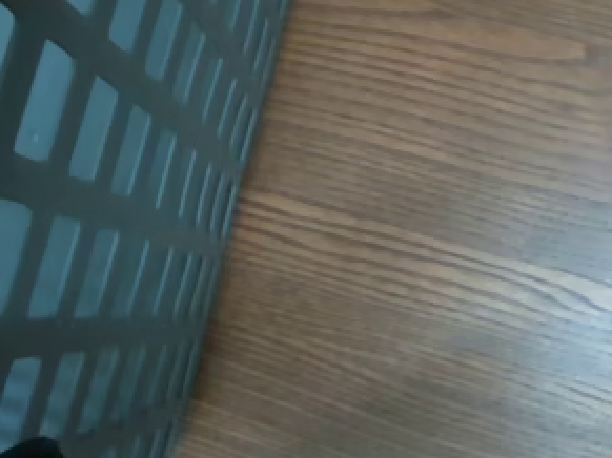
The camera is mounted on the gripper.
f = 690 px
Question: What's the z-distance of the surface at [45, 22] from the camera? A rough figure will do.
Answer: Seen from the camera, the surface at [45, 22] lies at a depth of 154mm.

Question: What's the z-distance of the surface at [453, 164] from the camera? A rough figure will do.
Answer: Seen from the camera, the surface at [453, 164] lies at a depth of 353mm.

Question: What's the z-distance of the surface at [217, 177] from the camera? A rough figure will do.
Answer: Seen from the camera, the surface at [217, 177] lies at a depth of 315mm.

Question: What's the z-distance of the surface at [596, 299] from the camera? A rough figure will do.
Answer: Seen from the camera, the surface at [596, 299] lies at a depth of 326mm.

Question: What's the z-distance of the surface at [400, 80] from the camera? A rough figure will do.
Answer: Seen from the camera, the surface at [400, 80] lies at a depth of 365mm.

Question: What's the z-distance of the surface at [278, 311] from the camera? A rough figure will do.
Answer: Seen from the camera, the surface at [278, 311] lies at a depth of 364mm.

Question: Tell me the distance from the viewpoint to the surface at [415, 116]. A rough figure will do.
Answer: The surface at [415, 116] appears at a camera distance of 361mm.

